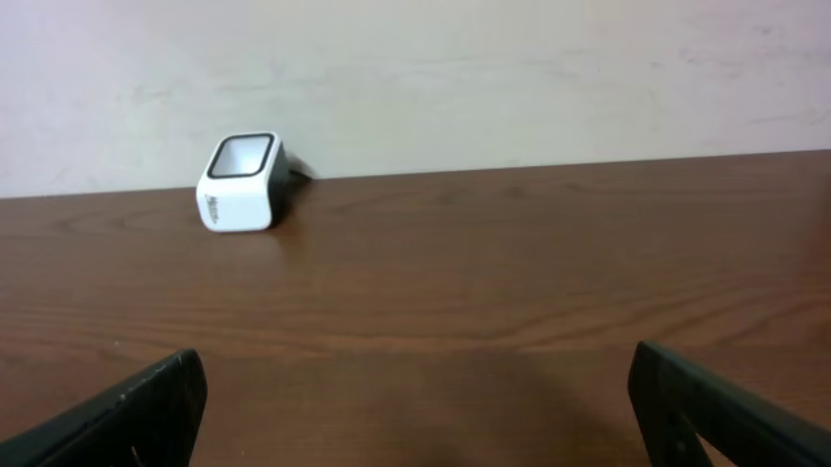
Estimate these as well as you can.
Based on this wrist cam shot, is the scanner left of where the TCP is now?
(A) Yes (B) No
(A)
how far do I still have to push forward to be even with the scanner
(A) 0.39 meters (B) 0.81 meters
(A)
